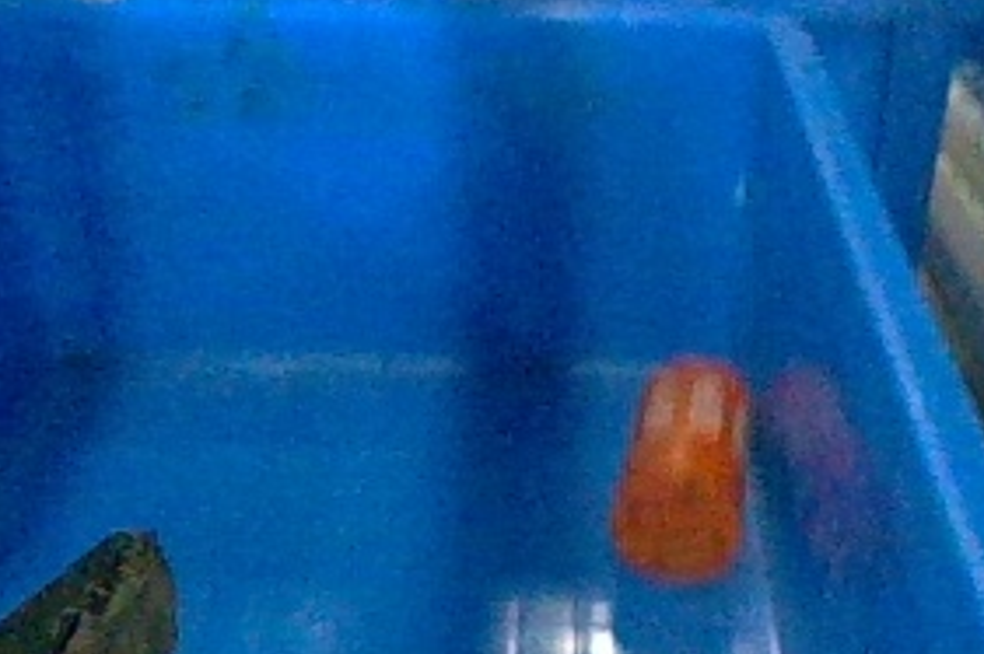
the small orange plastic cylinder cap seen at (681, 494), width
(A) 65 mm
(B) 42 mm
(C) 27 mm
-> (B)
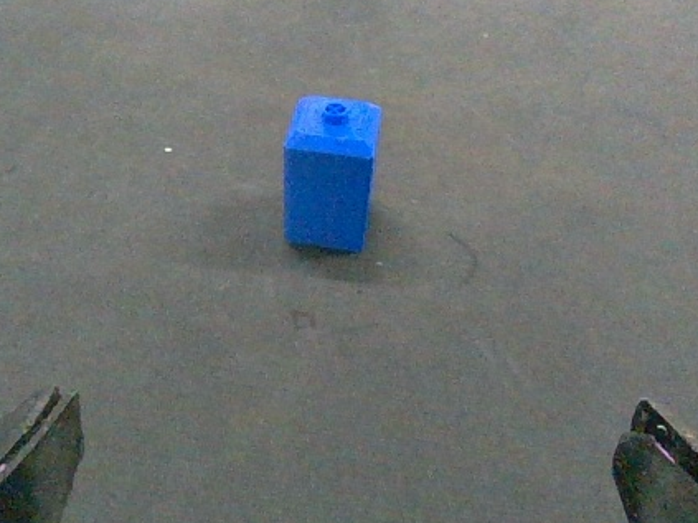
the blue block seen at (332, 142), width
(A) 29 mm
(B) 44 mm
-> (B)
